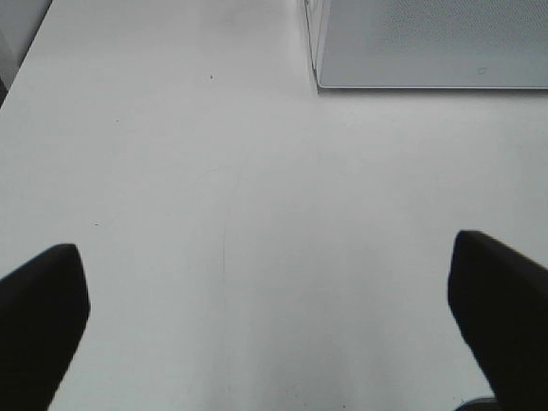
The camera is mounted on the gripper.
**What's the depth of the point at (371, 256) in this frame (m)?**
roughly 0.415 m

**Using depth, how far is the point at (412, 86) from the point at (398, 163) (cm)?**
roughly 10.9 cm

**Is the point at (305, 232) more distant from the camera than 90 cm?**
nope

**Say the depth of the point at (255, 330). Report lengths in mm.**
roughly 374 mm

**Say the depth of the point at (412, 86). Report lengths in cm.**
roughly 52.9 cm

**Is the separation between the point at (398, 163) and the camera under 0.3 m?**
nope

